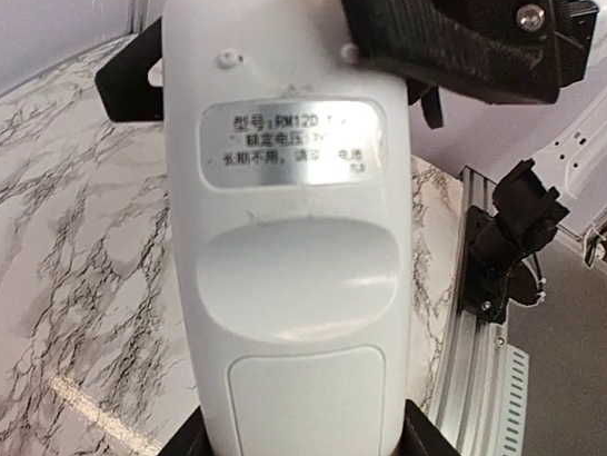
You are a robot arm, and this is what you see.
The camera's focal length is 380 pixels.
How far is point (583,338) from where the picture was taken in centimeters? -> Depth: 43.1 cm.
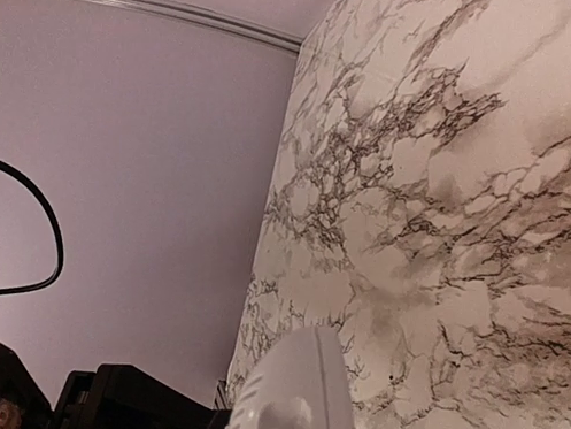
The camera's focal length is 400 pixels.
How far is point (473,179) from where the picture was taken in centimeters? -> Depth: 21.5 cm.
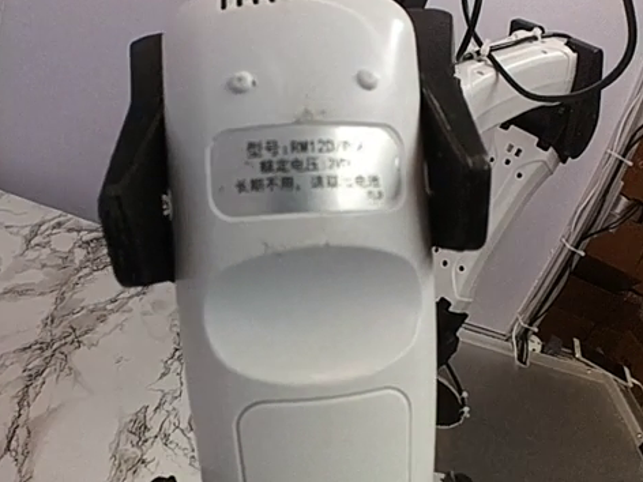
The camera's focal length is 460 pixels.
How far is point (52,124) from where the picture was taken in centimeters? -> Depth: 65.3 cm.
